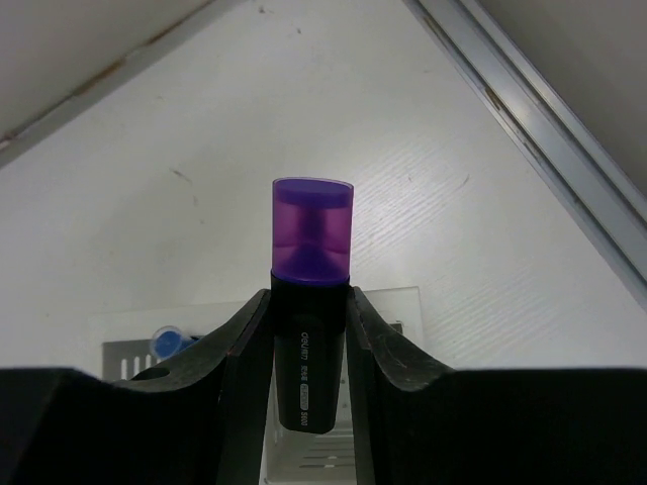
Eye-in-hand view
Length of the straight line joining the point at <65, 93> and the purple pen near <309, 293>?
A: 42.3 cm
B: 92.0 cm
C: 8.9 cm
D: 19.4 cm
A

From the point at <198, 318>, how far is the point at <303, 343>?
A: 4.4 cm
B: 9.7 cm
B

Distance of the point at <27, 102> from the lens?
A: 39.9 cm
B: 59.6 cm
A

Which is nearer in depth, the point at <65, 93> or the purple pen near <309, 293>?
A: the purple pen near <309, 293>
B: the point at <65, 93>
A

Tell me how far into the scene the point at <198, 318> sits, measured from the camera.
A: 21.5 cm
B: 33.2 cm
A

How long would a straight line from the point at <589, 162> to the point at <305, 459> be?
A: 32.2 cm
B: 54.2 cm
A

